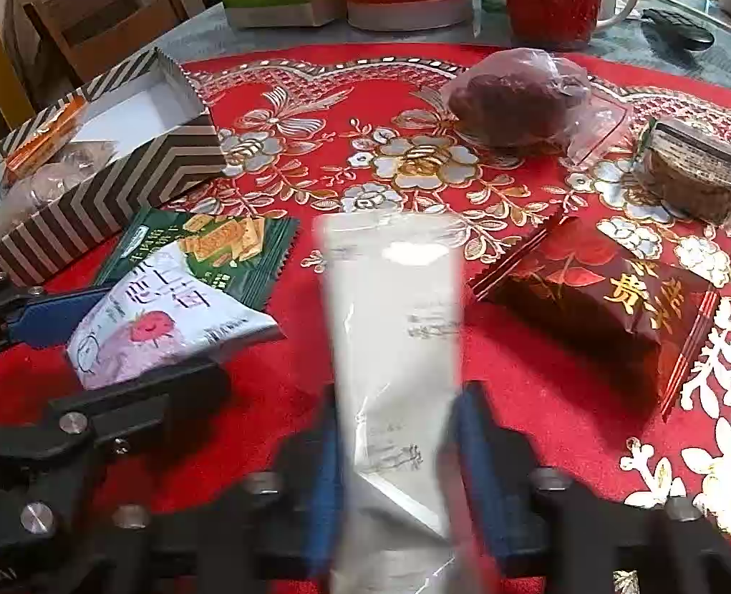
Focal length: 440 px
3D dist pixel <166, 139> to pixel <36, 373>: 13 cm
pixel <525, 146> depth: 21 cm
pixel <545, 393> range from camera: 13 cm
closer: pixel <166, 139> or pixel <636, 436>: pixel <636, 436>
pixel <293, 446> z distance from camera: 10 cm
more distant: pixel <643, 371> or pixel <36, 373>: pixel <36, 373>
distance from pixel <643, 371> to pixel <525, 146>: 14 cm
